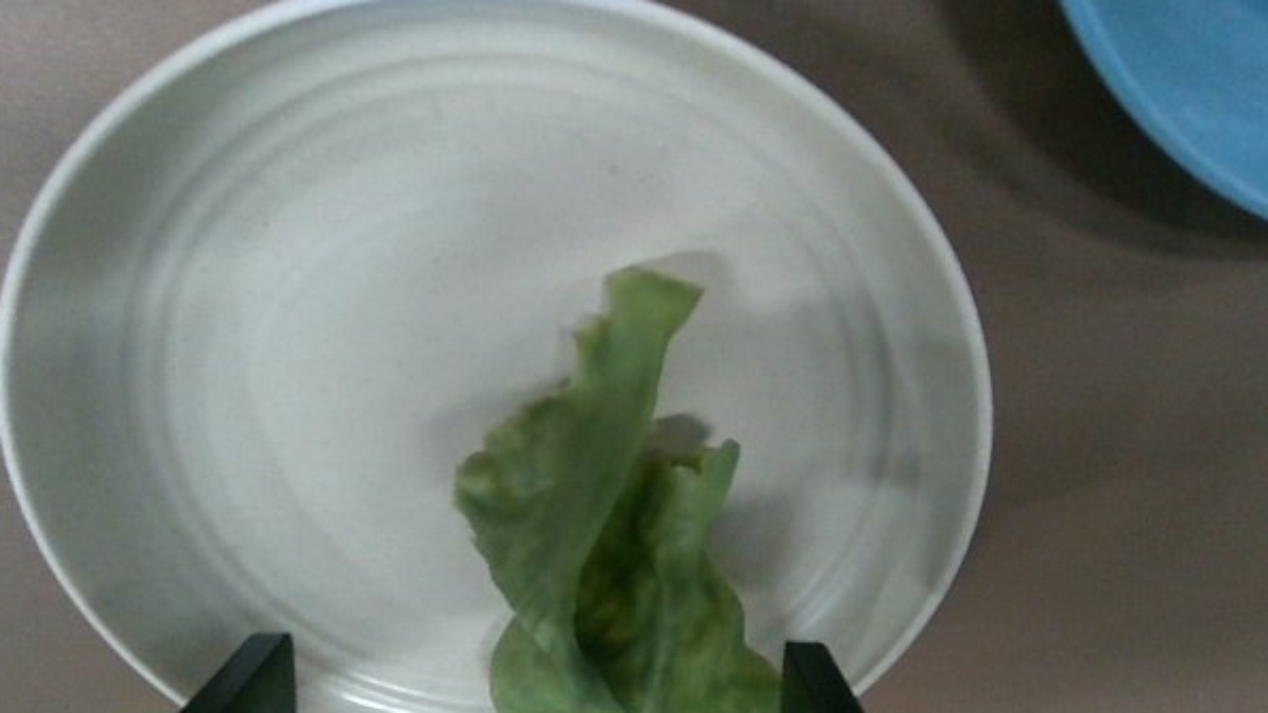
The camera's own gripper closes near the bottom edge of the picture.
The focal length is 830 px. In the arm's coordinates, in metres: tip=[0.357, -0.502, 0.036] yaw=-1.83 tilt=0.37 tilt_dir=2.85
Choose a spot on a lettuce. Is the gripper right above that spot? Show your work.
Lettuce: pixel (617, 583)
Spot straight below the gripper: (539, 679)
Offset right in the picture: about 0.017 m
Offset up in the picture: about 0.016 m
Picture right, in the arm's axes = (cos(yaw), sin(yaw)) = (cos(-1.83), sin(-1.83)) = (-0.256, -0.967)
Picture up, in the arm's axes = (-sin(yaw), cos(yaw)) = (0.967, -0.256)
Move = offset right * picture right + offset up * picture up = 0.017 * (-0.256, -0.967) + 0.016 * (0.967, -0.256) = (0.011, -0.021) m
Target = tip + move = (0.357, -0.502) + (0.011, -0.021) = (0.368, -0.523) m
Distance to move = sqrt(0.011^2 + (-0.021)^2) = 0.024 m
Lined up (within 0.02 m)? 0.024 >= 0.02, so no
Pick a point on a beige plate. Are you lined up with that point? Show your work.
Beige plate: pixel (223, 317)
Spot straight below the gripper: (539, 679)
Offset right in the picture: about -0.065 m
Offset up in the picture: about 0.063 m
Picture right, in the arm's axes = (cos(yaw), sin(yaw)) = (cos(-1.83), sin(-1.83)) = (-0.256, -0.967)
Picture up, in the arm's axes = (-sin(yaw), cos(yaw)) = (0.967, -0.256)
Move = offset right * picture right + offset up * picture up = -0.065 * (-0.256, -0.967) + 0.063 * (0.967, -0.256) = (0.078, 0.047) m
Target = tip + move = (0.357, -0.502) + (0.078, 0.047) = (0.435, -0.455) m
Distance to move = sqrt(0.078^2 + 0.047^2) = 0.091 m
Lined up (within 0.02 m)? 0.091 >= 0.02, so no
